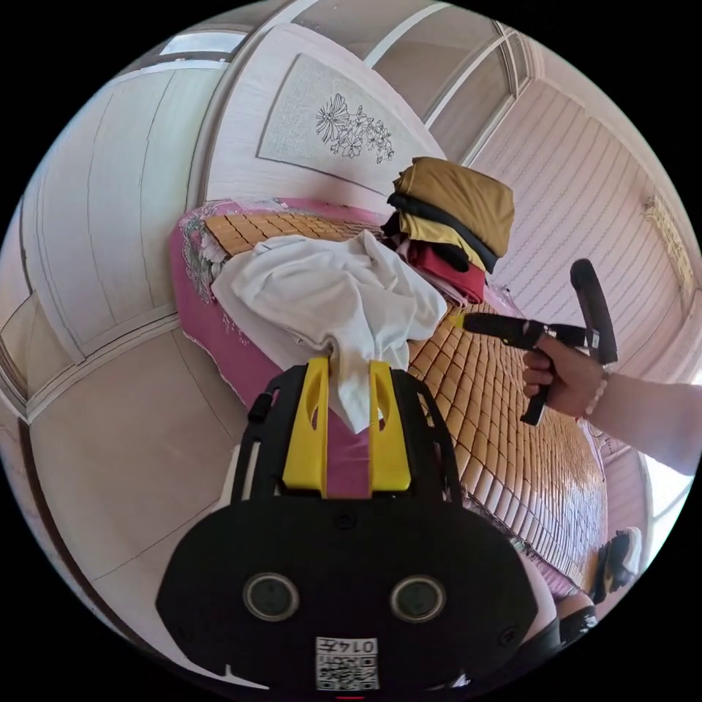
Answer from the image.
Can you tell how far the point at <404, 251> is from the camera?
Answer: about 23.5 in
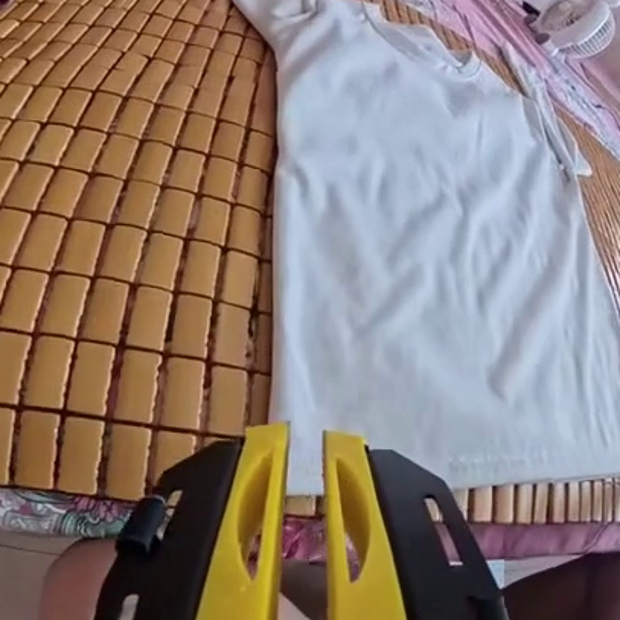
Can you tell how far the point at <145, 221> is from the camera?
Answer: about 12.2 in
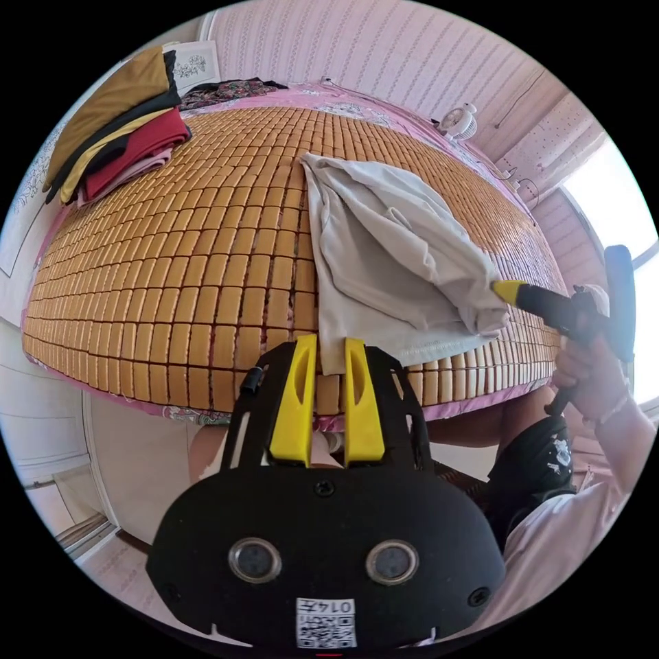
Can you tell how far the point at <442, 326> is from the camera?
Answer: about 9.5 in
